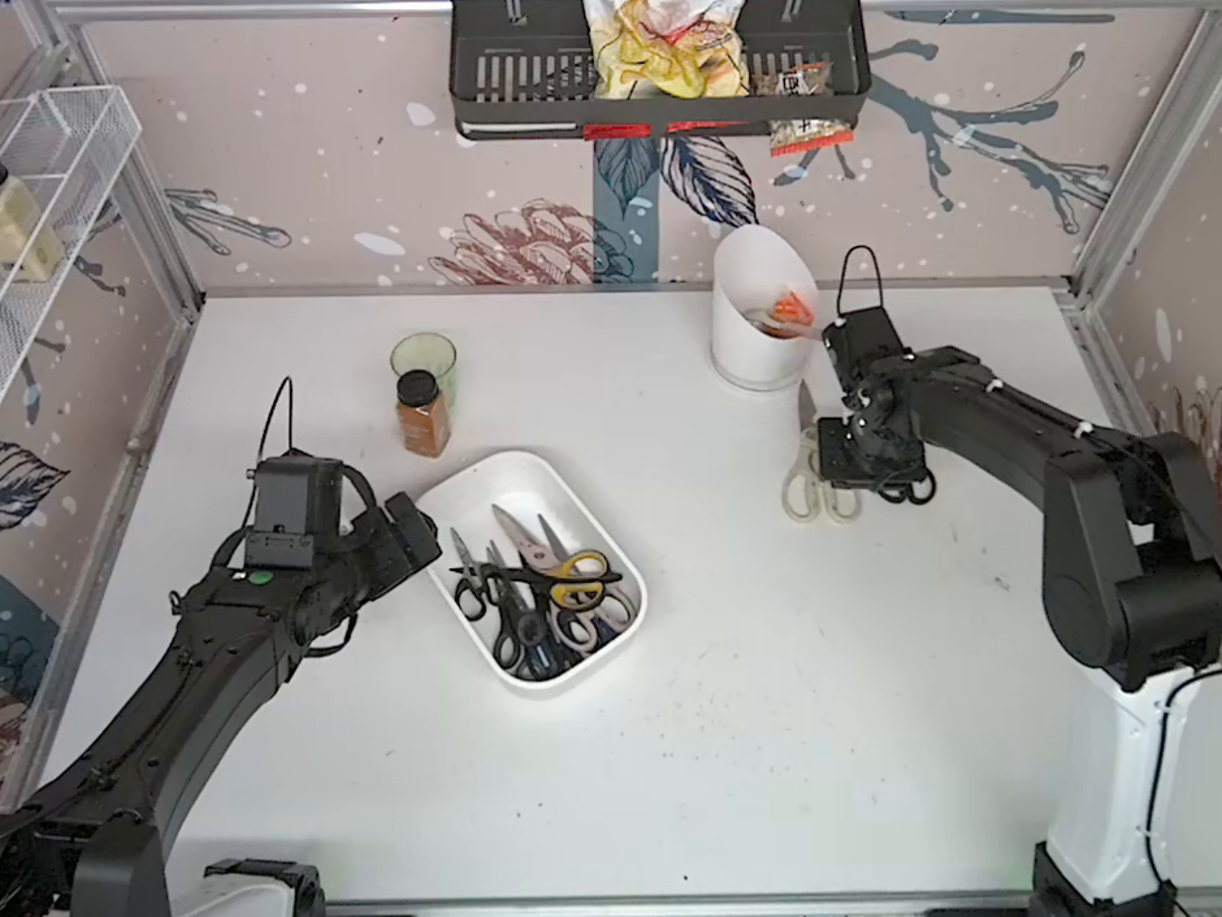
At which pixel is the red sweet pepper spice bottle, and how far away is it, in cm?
(424, 412), 101.4 cm
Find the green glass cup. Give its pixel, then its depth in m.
(419, 351), 1.097 m
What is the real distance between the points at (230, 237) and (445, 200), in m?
0.284
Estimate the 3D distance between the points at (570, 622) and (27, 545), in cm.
55.3
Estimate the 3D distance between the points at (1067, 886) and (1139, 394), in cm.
70.7
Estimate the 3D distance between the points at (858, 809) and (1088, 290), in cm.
77.1
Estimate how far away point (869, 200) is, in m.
1.202
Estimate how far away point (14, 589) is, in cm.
92.5
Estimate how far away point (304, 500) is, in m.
0.676
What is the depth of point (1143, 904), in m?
0.641
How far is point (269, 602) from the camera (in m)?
0.612
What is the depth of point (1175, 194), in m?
1.115
